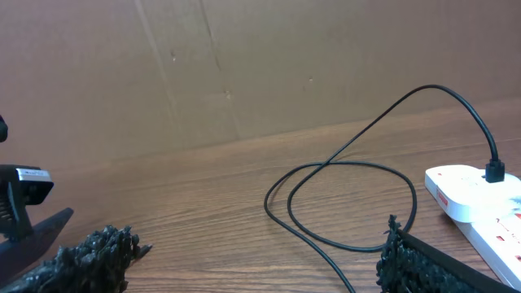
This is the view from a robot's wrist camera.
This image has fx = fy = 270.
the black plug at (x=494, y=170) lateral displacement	right by 23 centimeters
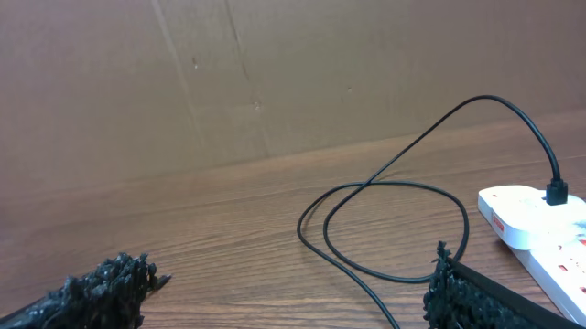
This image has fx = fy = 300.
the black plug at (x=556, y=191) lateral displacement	right by 23 centimeters
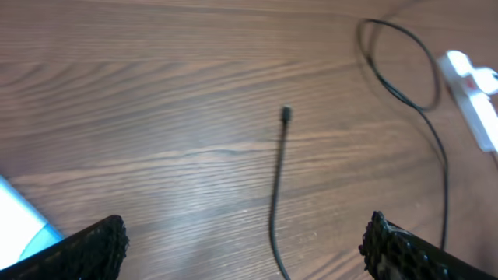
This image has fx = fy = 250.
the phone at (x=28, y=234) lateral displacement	left by 19 centimeters
